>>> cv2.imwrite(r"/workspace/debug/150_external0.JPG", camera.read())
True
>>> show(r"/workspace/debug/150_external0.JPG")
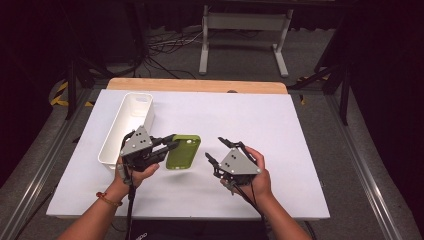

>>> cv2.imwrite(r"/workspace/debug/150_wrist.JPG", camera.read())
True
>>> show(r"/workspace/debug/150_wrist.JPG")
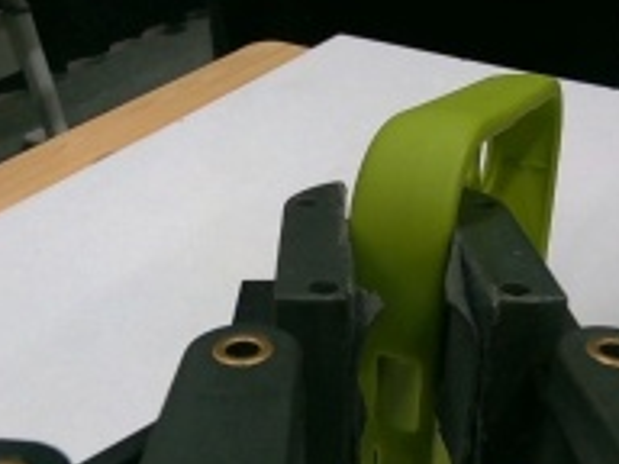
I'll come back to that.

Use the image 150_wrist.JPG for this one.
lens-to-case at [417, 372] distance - 92 millimetres
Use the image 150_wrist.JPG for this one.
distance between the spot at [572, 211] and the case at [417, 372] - 333 millimetres
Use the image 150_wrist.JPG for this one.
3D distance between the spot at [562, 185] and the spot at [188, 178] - 234 millimetres
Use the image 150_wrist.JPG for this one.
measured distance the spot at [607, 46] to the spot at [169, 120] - 772 millimetres
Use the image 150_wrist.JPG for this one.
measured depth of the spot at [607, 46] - 1060 millimetres
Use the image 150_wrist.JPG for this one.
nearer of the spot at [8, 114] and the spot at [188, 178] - the spot at [188, 178]
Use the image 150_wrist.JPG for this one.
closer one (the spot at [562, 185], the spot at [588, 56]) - the spot at [562, 185]
